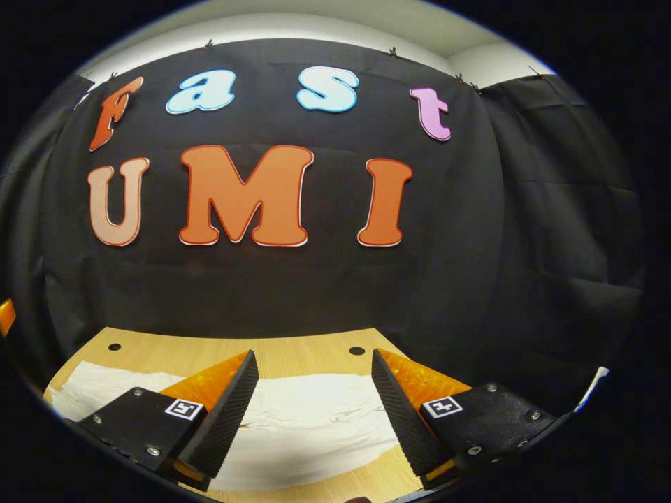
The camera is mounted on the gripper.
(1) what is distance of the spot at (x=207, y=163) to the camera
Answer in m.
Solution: approx. 0.525 m
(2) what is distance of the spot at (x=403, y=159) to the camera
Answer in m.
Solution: approx. 0.678 m
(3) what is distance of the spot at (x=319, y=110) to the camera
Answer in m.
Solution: approx. 0.575 m
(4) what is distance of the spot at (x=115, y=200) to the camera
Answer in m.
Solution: approx. 0.448 m
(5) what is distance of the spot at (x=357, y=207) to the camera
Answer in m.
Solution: approx. 0.679 m
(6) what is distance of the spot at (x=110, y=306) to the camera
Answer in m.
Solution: approx. 0.505 m
